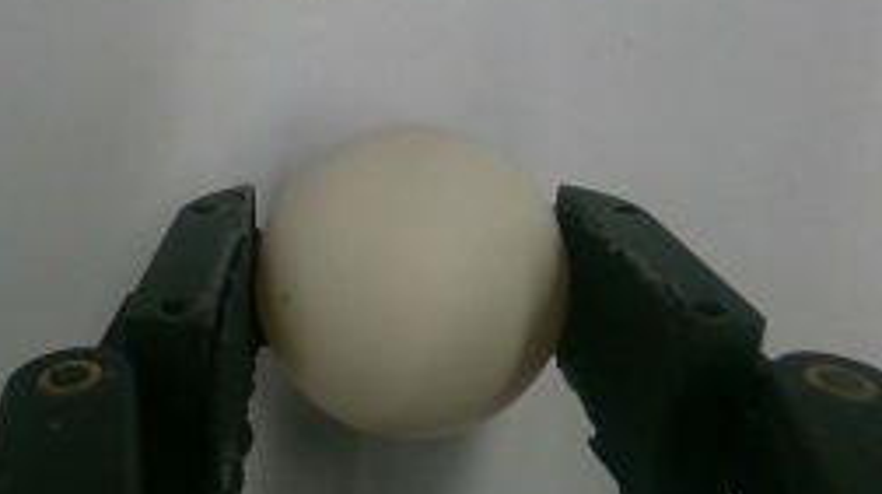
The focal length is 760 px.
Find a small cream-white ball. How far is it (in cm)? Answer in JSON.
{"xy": [414, 282], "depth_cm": 7.4}
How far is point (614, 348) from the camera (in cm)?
7.7
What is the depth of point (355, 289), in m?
0.075
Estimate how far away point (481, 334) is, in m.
0.076
